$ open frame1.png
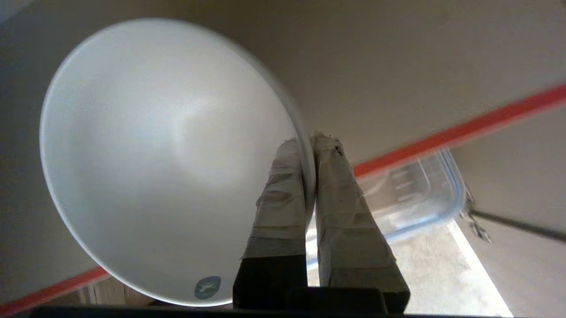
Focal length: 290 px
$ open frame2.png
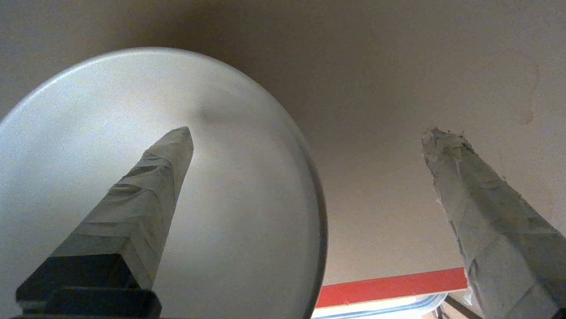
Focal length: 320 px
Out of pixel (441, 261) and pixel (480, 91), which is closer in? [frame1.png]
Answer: pixel (480, 91)
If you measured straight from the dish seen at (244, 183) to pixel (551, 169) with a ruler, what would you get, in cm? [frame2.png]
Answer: about 14.7 cm
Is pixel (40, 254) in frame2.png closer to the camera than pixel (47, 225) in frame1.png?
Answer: yes
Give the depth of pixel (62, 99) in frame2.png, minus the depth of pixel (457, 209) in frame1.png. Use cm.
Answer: -20.5 cm
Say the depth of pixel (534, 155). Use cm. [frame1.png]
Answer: about 22.5 cm
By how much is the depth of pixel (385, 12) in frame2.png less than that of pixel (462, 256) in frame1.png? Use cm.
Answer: 41.6 cm
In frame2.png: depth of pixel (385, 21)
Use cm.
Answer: about 16.9 cm
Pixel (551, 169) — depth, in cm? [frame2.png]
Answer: about 15.0 cm
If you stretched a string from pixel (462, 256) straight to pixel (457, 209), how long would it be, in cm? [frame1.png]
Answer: about 34.4 cm
